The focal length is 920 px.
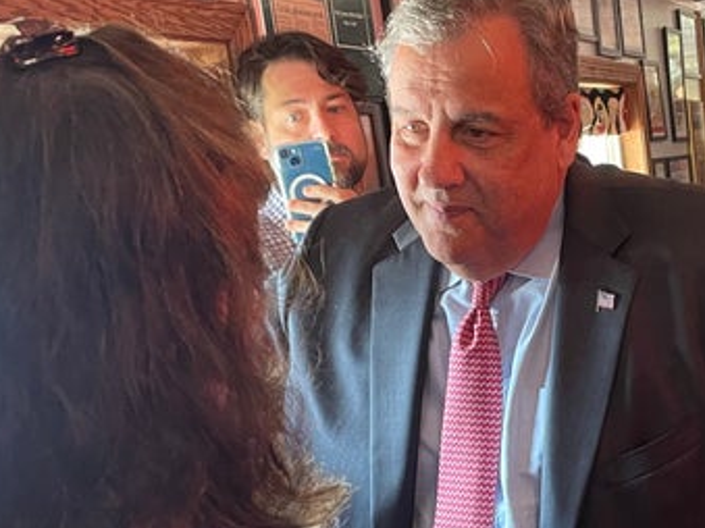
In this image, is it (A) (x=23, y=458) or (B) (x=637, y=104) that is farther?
(B) (x=637, y=104)

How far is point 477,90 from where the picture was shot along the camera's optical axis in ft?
3.66

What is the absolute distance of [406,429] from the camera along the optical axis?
1206mm

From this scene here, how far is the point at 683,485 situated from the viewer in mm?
1100

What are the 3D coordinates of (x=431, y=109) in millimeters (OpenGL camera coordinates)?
(99, 192, -1136)

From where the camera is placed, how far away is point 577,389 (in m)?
1.12

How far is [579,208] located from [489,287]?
16cm

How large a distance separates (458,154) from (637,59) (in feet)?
14.3

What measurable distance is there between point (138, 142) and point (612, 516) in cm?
76

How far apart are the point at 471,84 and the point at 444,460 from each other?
0.49 metres

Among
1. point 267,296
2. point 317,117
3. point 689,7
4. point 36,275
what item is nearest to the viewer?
point 36,275

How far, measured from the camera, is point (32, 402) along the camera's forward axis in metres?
0.59

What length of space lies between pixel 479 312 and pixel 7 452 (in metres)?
0.73

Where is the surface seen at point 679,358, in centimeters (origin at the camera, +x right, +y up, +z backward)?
(40, -12, -110)

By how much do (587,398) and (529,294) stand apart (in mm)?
182

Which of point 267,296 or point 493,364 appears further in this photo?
point 493,364

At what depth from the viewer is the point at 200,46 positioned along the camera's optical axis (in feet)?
8.08

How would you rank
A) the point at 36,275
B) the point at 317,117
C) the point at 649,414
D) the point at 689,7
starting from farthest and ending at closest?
the point at 689,7 → the point at 317,117 → the point at 649,414 → the point at 36,275

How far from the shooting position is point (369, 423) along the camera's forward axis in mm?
1263

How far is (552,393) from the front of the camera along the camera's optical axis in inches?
44.7

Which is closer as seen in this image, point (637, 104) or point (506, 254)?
point (506, 254)

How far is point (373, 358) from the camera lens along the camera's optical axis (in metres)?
1.27

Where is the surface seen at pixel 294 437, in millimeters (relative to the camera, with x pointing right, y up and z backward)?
(-46, -140, -752)
